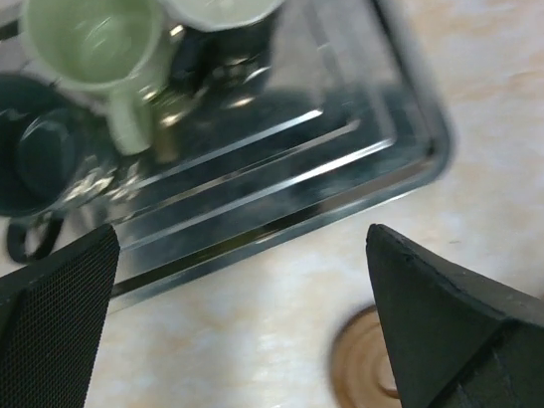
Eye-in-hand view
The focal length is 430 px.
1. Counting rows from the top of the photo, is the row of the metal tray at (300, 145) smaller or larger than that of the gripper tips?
Smaller.
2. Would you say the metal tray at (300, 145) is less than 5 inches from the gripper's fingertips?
No.
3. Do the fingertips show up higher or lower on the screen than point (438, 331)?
Higher.
